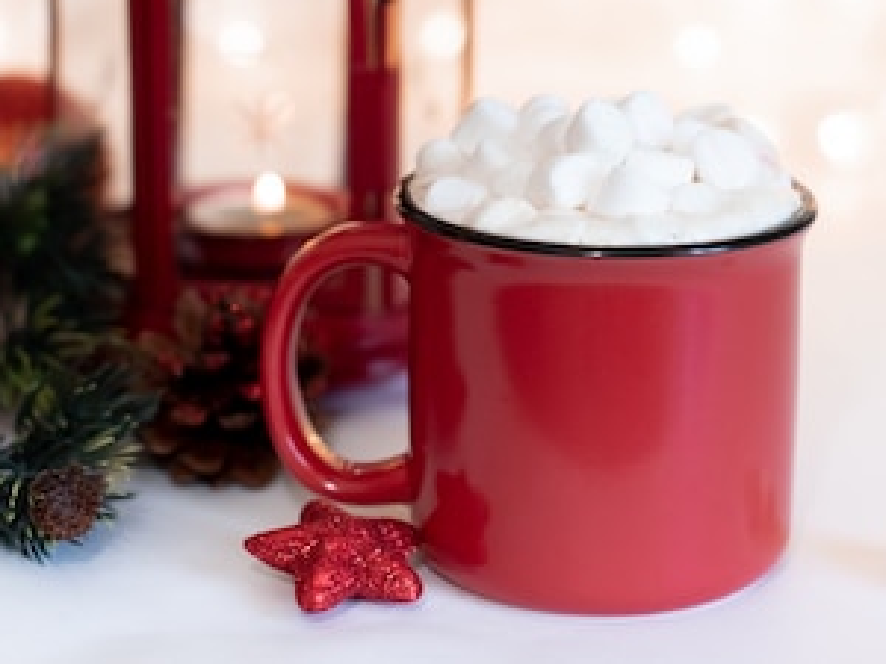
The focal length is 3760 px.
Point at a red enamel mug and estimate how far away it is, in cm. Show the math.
Position in the image: (571, 408)
Opposite edges: (264, 355), (790, 444)
Span in pixels = sqrt((790 - 264)**2 + (444 - 355)**2) = 533 px
Physical span ~ 11.4 cm
Distance = focal length * physical span / span in pixels = 3760 * 11.4 / 533 = 80.4 cm
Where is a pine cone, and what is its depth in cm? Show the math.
Position in the image: (217, 391)
Opposite edges: (208, 482), (225, 287)
Span in pixels = sqrt((225 - 208)**2 + (482 - 287)**2) = 196 px
Physical span ~ 4.6 cm
Distance = focal length * physical span / span in pixels = 3760 * 4.6 / 196 = 88.2 cm
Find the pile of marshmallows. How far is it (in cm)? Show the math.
Position in the image: (603, 172)
Opposite edges: (417, 166), (792, 181)
Span in pixels = sqrt((792 - 417)**2 + (181 - 166)**2) = 375 px
Physical span ~ 8.1 cm
Distance = focal length * physical span / span in pixels = 3760 * 8.1 / 375 = 81.2 cm
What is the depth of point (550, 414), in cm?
79.6
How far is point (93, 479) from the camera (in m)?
0.84
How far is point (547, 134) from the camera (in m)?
0.82
